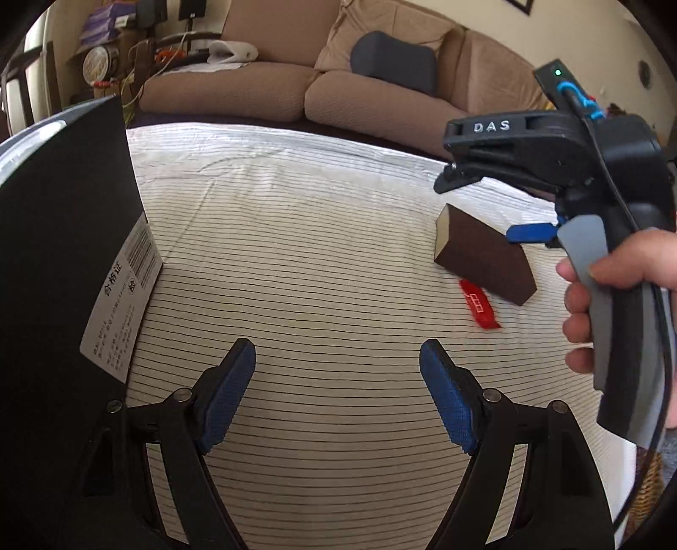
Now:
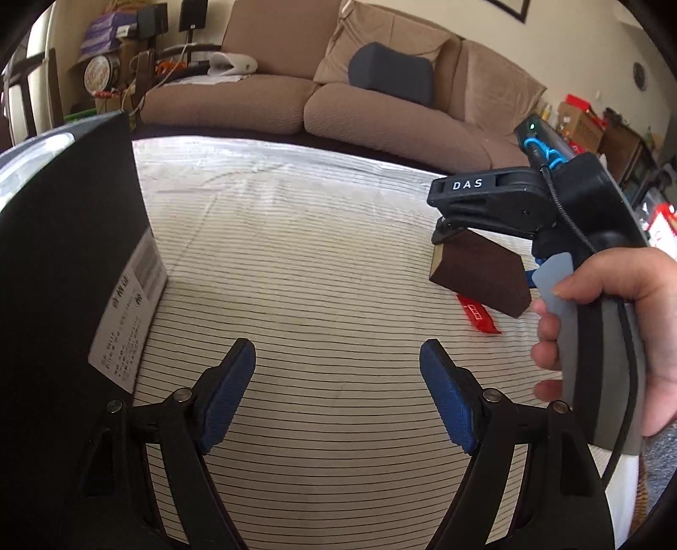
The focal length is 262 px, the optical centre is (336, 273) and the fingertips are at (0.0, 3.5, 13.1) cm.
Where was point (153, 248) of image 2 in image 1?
[147, 235]
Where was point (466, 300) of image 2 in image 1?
[468, 287]
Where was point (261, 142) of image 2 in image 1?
[260, 128]
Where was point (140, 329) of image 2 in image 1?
[133, 317]
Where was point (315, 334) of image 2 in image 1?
[312, 321]
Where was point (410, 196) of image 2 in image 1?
[411, 182]
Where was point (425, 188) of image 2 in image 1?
[427, 174]
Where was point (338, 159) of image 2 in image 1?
[338, 144]
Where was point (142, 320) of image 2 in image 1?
[136, 307]
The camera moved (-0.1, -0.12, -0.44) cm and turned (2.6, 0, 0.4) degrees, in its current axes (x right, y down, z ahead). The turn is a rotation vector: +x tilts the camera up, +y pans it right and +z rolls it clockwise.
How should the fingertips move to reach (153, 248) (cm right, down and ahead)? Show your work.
Match in image 1: (147, 235)
Lens distortion: too large to triangulate
Estimated depth ≈ 12.4 cm
Right of the camera ≈ -10.6 cm
Down from the camera ≈ -1.4 cm
Offset = (right, down, depth) - fingertips = (-10.6, -1.4, 12.4) - (0.0, 3.5, 13.1) = (-10.6, -4.9, -0.7) cm
Between the fingers? no
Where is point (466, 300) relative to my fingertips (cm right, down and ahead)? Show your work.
Match in image 1: (468, 287)
Lens distortion: small
Without the rotation = (468, 287) rotated by (-2.6, 0, -0.4) degrees = (469, 298)
Parallax in x = 469 - 466 = 3 px, too small to triangulate
Estimated depth ≈ 19.4 cm
Right of the camera ≈ 10.6 cm
Down from the camera ≈ 2.2 cm
Offset = (right, down, depth) - fingertips = (10.6, 2.2, 19.4) - (0.0, 3.5, 13.1) = (10.6, -1.3, 6.3) cm
Between the fingers? no
